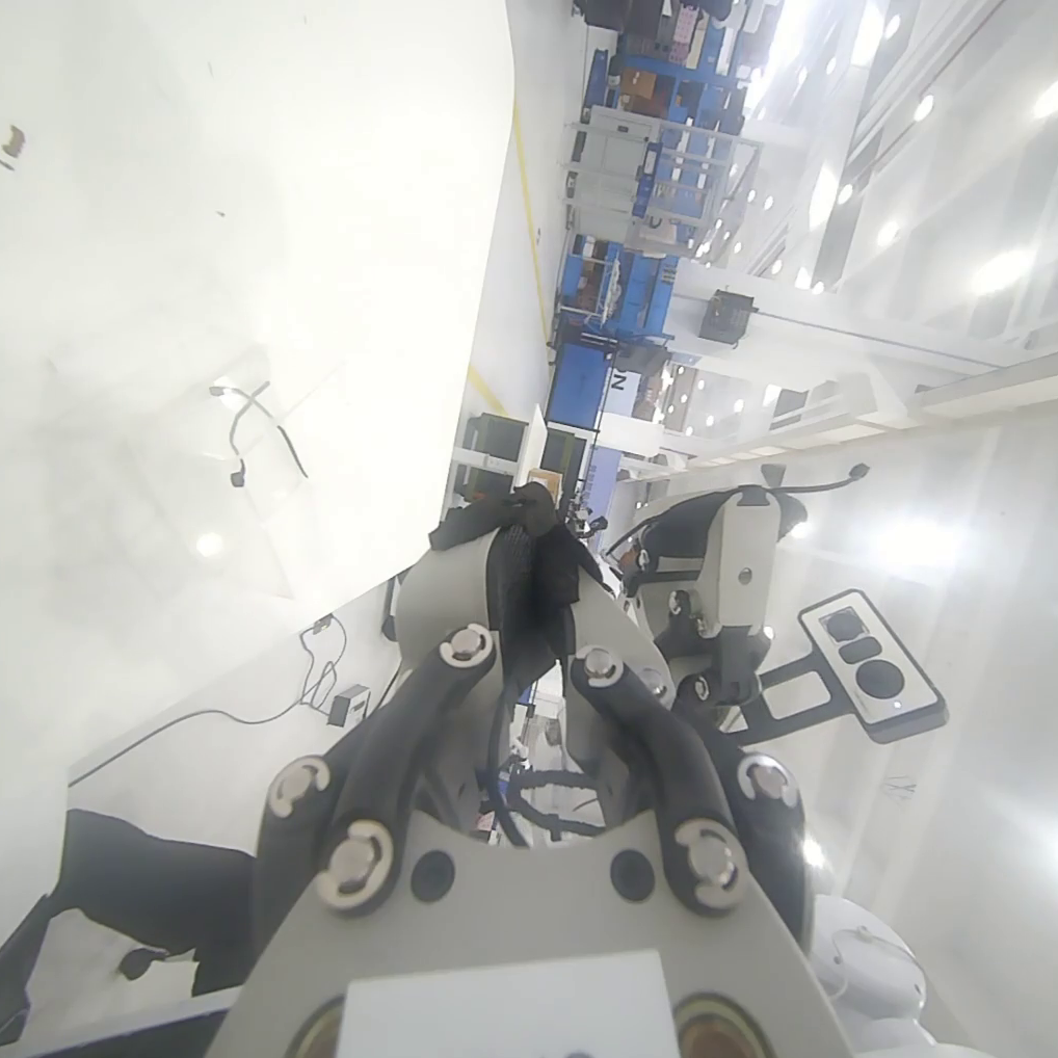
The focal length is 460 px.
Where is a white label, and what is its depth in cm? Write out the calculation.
Pixel: (586, 1027)
Edges: (342, 1024), (672, 1024)
Size in pixels = 672 − 342 = 330 px
Physical size ≈ 3.3 cm
Depth = focal length × physical size / size in pixels = 460 × 3.3 / 330 = 4.6 cm
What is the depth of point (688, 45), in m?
4.029
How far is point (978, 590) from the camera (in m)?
3.909
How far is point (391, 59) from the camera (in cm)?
29.2
